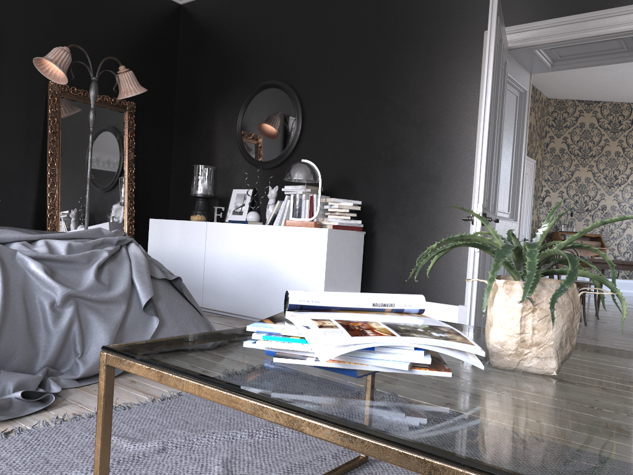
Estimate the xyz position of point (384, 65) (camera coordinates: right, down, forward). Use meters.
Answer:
(0.61, -1.64, 4.93)

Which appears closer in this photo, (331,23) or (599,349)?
(599,349)

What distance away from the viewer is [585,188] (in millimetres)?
11152

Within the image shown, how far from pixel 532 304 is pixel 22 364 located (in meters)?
2.45

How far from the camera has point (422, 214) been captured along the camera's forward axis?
4.67 m

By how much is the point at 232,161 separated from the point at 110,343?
11.5ft

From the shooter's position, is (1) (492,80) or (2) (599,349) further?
(1) (492,80)

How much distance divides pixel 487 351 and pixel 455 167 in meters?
3.50

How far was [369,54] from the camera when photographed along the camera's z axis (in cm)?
503

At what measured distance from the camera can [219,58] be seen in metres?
6.26

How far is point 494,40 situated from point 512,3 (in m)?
1.23

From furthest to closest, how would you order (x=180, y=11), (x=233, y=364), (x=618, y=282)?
(x=618, y=282) → (x=180, y=11) → (x=233, y=364)

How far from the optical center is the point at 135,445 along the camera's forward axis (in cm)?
200

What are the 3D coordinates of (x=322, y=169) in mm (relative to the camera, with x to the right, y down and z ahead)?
(57, -765, 5332)

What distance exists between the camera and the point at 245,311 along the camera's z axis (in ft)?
16.5

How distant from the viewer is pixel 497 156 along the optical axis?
4.10 meters

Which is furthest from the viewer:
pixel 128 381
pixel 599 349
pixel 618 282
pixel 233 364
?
pixel 618 282

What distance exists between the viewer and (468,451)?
0.69 meters

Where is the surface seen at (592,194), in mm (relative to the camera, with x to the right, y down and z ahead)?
(5615, -1097, 11149)

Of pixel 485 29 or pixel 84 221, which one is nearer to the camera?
pixel 485 29

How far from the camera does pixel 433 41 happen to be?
4.64 m

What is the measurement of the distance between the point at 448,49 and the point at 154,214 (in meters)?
3.87

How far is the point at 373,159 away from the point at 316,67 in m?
1.19
